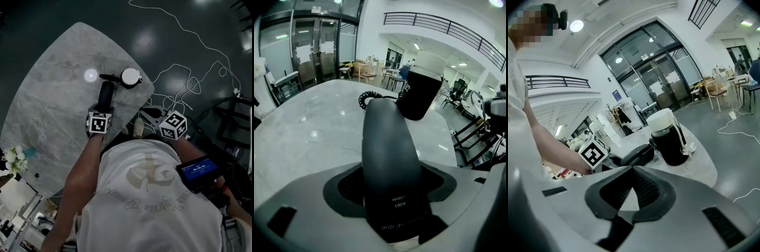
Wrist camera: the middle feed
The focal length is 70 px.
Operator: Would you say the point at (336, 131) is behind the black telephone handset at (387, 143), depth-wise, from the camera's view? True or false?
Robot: true
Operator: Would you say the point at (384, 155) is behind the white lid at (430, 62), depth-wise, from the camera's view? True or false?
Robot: false
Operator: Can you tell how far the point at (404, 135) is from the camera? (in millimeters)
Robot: It's 97 mm away.
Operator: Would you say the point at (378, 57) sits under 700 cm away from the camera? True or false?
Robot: true
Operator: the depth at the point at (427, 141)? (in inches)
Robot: Estimated at 5.5 in.
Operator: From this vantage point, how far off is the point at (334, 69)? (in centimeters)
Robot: I'd estimate 214.4 cm.
